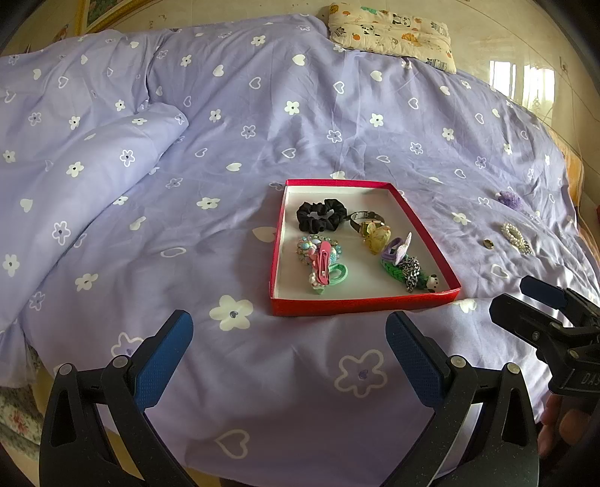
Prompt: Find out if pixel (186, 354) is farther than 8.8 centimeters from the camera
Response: Yes

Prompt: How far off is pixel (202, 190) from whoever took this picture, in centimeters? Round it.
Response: Approximately 44 centimeters

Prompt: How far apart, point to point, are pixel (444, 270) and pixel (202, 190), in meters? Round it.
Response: Approximately 0.45 meters

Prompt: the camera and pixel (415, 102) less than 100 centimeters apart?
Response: Yes

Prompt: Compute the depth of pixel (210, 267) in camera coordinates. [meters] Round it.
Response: Approximately 0.27 meters

